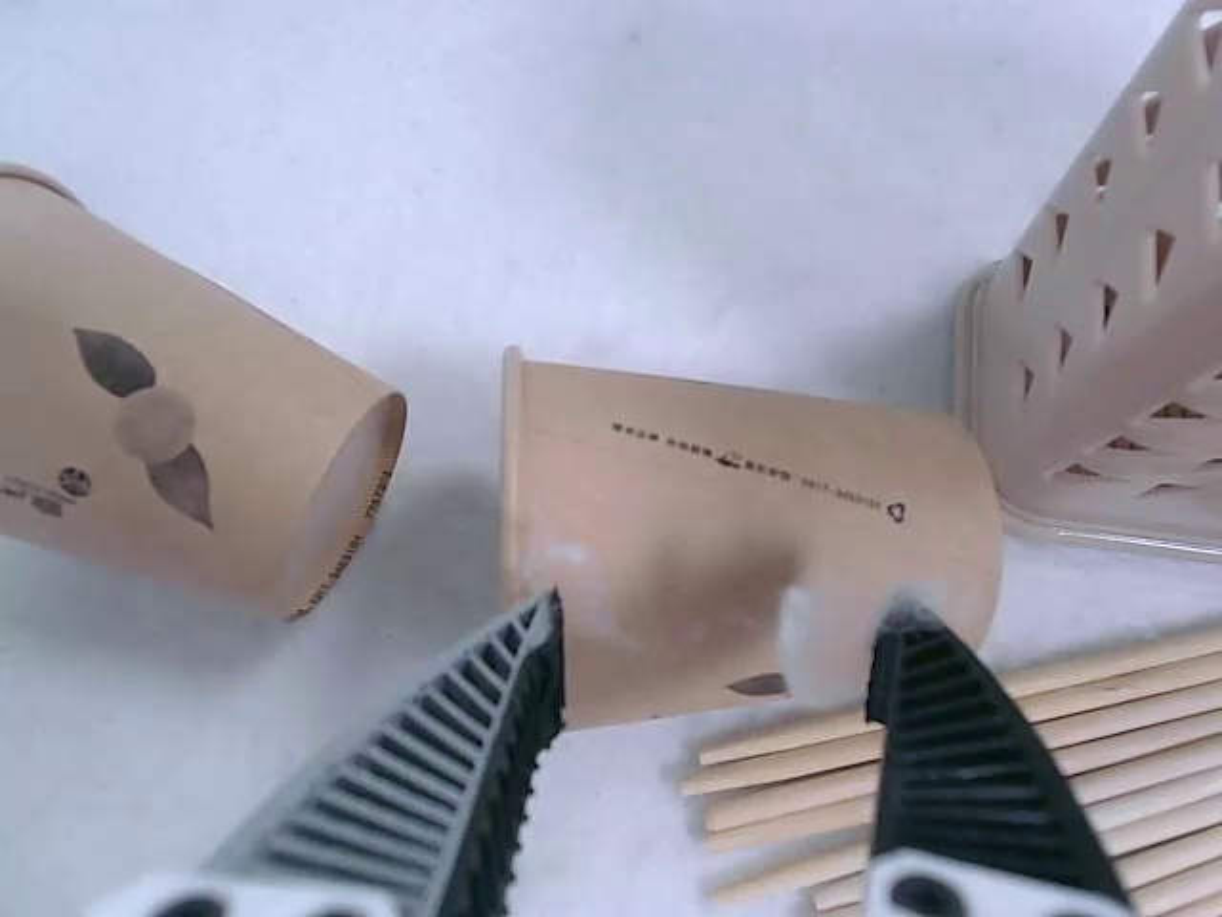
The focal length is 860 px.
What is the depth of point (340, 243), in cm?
22.4
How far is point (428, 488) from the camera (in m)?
0.205
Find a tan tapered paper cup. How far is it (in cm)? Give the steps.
Position in the image: (188, 444)
Endpoints: (123, 566), (207, 281)
Span in the image = √((207 - 123)² + (566 - 281)²) = 297 px
Real span ≈ 5.5 cm
Depth = focal length × real span / span in the image = 860 × 5.5 / 297 = 15.9 cm
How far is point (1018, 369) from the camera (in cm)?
18.0
